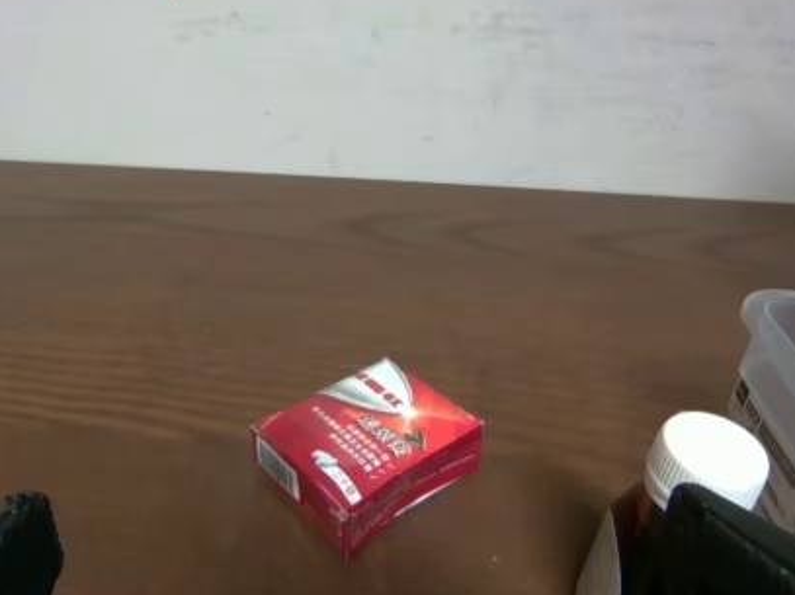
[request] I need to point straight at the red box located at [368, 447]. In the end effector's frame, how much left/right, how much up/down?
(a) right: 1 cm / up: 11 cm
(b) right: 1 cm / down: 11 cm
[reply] b
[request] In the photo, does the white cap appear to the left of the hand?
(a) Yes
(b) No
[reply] b
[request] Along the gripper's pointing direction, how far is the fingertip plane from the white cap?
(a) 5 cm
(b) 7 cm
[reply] b
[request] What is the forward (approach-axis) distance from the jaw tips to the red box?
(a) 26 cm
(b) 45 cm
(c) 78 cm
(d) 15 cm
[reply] d
